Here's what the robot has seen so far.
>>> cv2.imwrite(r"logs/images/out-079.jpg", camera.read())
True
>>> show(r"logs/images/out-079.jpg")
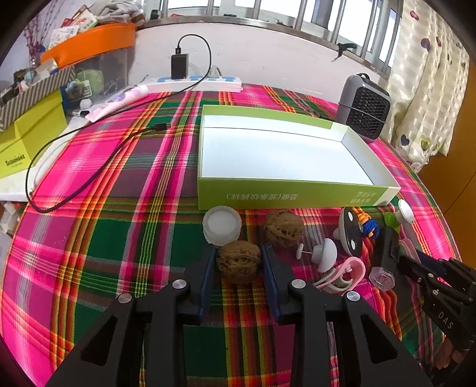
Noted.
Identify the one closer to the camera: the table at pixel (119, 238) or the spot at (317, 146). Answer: table at pixel (119, 238)
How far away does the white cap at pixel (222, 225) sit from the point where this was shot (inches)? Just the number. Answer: 4.9
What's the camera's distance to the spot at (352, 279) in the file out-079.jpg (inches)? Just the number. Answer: 4.4
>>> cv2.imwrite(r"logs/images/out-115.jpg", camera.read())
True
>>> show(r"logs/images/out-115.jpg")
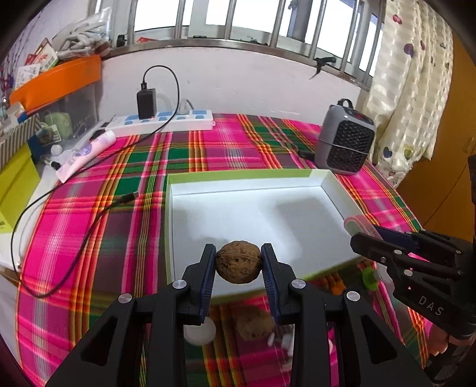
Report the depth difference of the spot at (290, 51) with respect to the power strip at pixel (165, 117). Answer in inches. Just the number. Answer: 2.1
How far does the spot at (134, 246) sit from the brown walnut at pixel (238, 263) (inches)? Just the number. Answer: 5.2
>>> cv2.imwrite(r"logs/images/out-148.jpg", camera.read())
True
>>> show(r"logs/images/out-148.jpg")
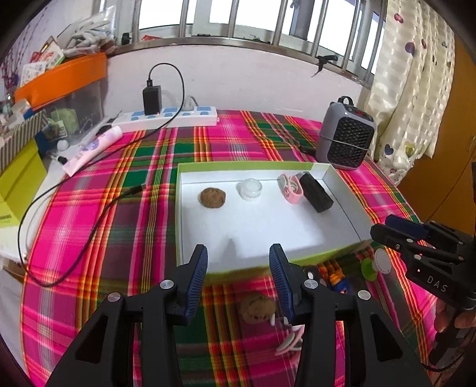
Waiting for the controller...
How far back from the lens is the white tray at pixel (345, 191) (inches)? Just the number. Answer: 9.7
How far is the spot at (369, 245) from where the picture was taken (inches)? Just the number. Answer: 8.3
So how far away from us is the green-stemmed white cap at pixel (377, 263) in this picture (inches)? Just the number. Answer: 6.3
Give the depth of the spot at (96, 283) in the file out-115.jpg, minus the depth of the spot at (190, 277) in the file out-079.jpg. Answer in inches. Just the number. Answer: 1.9
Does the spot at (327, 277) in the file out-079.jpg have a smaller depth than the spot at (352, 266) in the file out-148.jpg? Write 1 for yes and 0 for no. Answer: 1
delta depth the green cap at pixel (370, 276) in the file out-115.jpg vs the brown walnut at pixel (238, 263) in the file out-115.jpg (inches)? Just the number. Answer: 2.7
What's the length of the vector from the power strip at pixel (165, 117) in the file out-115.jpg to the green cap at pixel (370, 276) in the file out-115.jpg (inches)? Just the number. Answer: 18.6
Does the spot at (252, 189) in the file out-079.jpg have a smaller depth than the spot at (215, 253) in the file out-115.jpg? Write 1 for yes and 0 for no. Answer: 0
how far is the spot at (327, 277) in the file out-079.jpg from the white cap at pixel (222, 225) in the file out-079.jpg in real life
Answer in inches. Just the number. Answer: 3.2
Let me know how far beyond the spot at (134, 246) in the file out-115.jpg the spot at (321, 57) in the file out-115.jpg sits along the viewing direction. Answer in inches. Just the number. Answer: 10.0
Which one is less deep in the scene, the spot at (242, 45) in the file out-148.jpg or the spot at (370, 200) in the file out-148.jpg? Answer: spot at (370, 200) in the file out-148.jpg
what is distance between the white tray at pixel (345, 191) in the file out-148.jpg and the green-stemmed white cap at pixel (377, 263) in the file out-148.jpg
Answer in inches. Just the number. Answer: 4.9
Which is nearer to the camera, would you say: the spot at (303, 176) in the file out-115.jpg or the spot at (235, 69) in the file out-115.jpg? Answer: spot at (303, 176) in the file out-115.jpg
